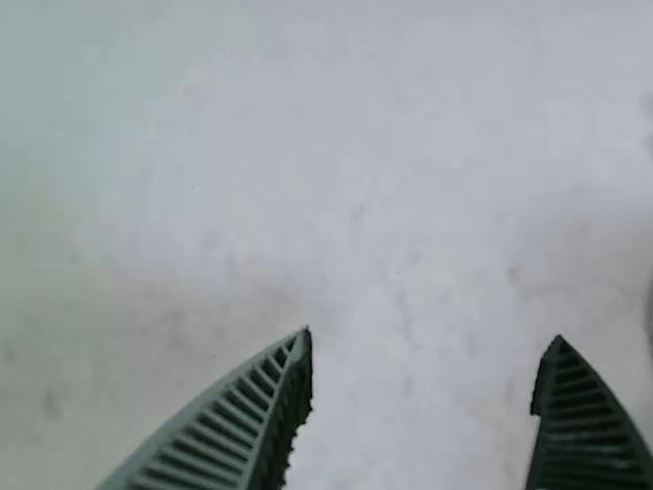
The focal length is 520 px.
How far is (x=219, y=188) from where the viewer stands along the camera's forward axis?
0.23m

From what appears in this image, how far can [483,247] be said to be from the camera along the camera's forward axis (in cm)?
22.1

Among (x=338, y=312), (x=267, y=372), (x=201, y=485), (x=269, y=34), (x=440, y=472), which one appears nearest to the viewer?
(x=201, y=485)

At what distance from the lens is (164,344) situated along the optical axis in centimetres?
20.4

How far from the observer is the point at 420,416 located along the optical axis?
0.20m

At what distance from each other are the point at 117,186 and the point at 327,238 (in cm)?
9.4

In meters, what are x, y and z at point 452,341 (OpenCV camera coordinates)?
(0.050, 0.038, 0.206)

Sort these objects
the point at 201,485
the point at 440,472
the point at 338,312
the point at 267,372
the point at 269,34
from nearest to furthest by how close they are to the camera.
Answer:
the point at 201,485, the point at 267,372, the point at 440,472, the point at 338,312, the point at 269,34

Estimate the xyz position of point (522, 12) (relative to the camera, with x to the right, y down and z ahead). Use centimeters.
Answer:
(10.2, -12.1, 27.1)

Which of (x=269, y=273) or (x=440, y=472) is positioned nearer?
(x=440, y=472)

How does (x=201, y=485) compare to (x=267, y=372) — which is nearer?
(x=201, y=485)

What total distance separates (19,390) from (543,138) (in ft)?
0.80

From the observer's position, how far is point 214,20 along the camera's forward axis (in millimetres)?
265

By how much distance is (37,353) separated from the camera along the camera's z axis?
20.3 cm

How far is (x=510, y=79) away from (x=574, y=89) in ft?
0.10

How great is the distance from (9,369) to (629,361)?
23.9cm

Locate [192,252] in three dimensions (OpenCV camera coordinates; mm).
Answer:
(-56, 3, 219)

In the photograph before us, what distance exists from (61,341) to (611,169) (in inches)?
9.66

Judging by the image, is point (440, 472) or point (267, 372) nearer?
point (267, 372)

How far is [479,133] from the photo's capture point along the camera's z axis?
0.24 meters

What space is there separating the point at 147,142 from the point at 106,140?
0.059ft

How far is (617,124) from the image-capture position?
24.6 centimetres

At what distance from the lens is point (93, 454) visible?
0.19m
